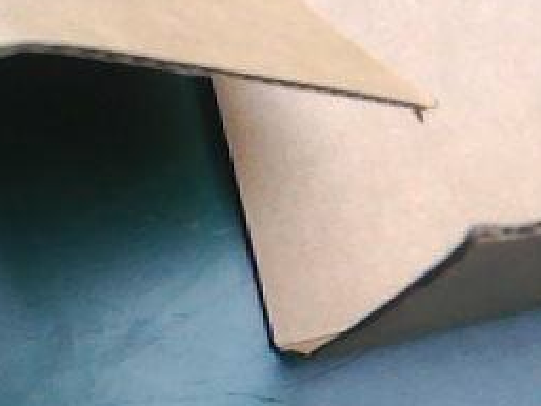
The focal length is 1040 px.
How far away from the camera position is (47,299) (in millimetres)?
198

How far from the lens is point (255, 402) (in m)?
0.203

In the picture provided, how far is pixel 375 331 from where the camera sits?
0.198 m

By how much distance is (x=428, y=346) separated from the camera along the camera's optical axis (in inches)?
8.39

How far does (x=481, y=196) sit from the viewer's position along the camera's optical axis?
0.725ft

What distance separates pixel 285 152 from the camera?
214 millimetres

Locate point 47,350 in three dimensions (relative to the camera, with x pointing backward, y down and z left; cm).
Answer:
(-19.6, 2.8, 4.3)

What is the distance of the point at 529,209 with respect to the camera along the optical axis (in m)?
0.223

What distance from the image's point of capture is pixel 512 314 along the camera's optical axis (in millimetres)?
217

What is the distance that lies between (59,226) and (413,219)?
72 mm

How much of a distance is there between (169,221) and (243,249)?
1.6cm

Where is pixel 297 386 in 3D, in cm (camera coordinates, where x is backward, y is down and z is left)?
(-20.5, 3.6, -0.5)

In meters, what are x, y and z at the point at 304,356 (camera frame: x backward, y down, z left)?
(-0.205, 0.031, -0.007)

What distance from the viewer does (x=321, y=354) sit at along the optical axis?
205 mm

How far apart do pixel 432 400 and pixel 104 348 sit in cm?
6.7

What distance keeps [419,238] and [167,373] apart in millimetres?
59

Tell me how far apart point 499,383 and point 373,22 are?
3.18 inches

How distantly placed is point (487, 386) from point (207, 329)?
0.059 m
